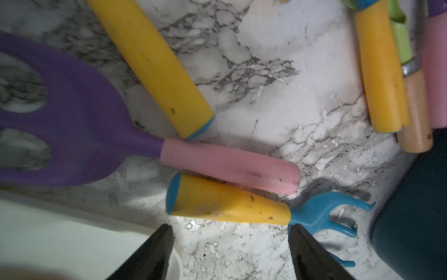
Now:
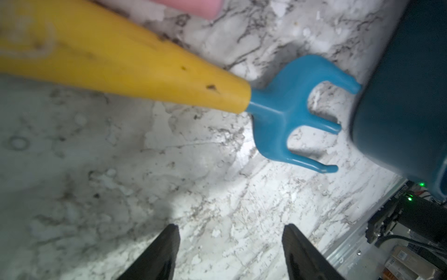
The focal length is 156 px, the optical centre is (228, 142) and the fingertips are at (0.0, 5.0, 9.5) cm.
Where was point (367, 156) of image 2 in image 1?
[385, 262]
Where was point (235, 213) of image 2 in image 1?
out of view
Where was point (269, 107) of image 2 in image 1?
[301, 221]
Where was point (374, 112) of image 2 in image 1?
[389, 231]
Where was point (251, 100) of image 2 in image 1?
[290, 220]
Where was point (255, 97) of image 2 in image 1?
[293, 217]
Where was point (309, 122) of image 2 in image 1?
[333, 227]
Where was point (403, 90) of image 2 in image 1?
[411, 223]
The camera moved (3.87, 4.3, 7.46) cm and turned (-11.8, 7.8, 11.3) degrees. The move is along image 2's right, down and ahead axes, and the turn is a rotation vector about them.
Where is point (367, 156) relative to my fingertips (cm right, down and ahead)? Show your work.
In image 1: (385, 262)
Lens distortion: small, but non-square pixels can throw off triangulation
Estimated depth ≈ 16.0 cm
Right of the camera = (x - centre x) * depth / focal length = (367 - 228) * 16.0 / 156 = 14.3 cm
Down from the camera = (y - centre y) * depth / focal length = (156 - 142) * 16.0 / 156 = 1.4 cm
From the fingertips = (right, down, depth) - fingertips = (14.3, 1.4, 16.0) - (0.0, 5.0, 9.5) = (14.3, -3.6, 6.5) cm
Between the fingers? no
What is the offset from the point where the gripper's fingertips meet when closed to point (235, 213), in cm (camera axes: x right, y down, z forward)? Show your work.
In image 1: out of view, so can't triangulate
Estimated depth ≈ 12.3 cm
Right of the camera ≈ 0.6 cm
Down from the camera ≈ 5.2 cm
From the fingertips = (right, down, depth) - fingertips = (0.6, 5.2, 12.3) - (0.0, 5.0, 9.5) = (0.6, 0.2, 2.8) cm
Between the fingers? no
